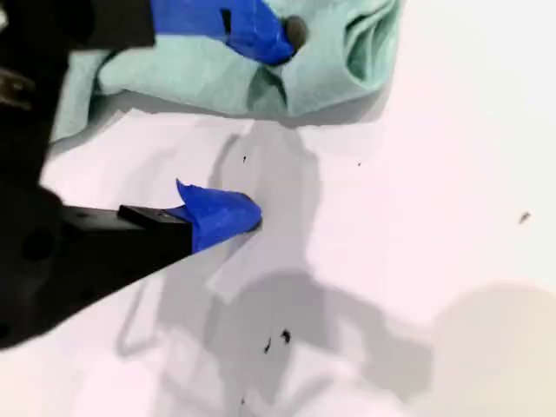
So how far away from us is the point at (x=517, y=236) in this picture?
I'd say 98 millimeters.
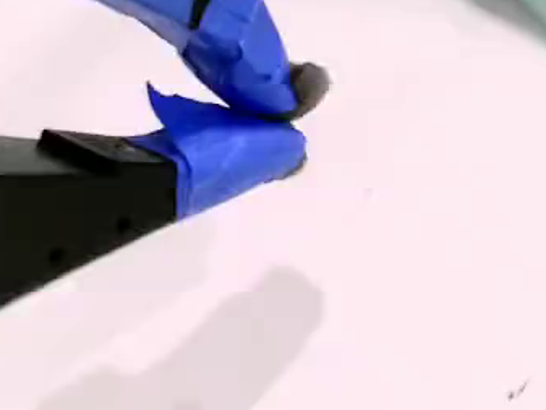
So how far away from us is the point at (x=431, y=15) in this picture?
I'd say 188 millimeters.
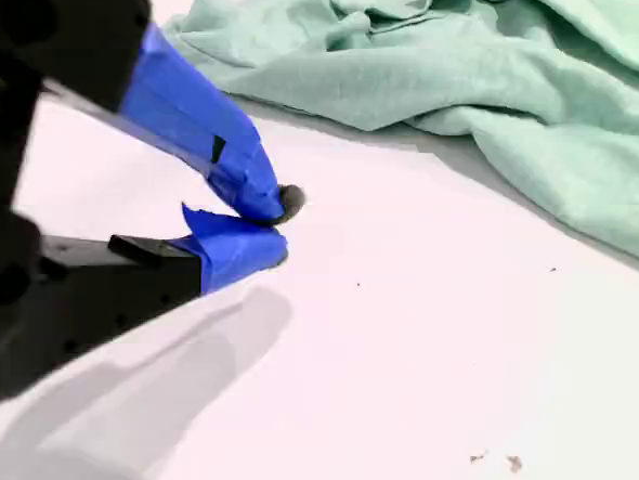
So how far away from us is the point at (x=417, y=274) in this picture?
I'd say 144 millimeters.
